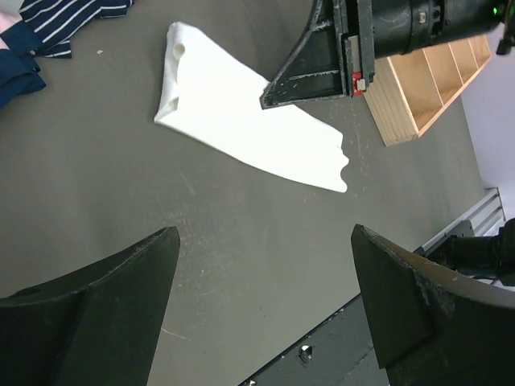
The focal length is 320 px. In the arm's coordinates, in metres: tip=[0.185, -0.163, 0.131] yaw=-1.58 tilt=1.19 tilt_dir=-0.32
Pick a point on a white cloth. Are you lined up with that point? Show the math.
White cloth: at (210, 98)
Going straight down, the gripper lands at: (170, 244)
Gap right in the picture: about 0.024 m
Gap up in the picture: about 0.128 m
Picture right, in the arm's axes = (cos(yaw), sin(yaw)) = (cos(-1.58), sin(-1.58)) = (-0.009, -1.000)
Picture up, in the arm's axes = (-sin(yaw), cos(yaw)) = (1.000, -0.009)
Move = gap right * picture right + gap up * picture up = 0.024 * (-0.009, -1.000) + 0.128 * (1.000, -0.009) = (0.128, -0.025) m
New position = tip + move = (0.185, -0.163) + (0.128, -0.025) = (0.313, -0.188) m
Length of the move = sqrt(0.128^2 + (-0.025)^2) = 0.130 m
Lined up (within 0.02 m)? 0.130 >= 0.02, so no
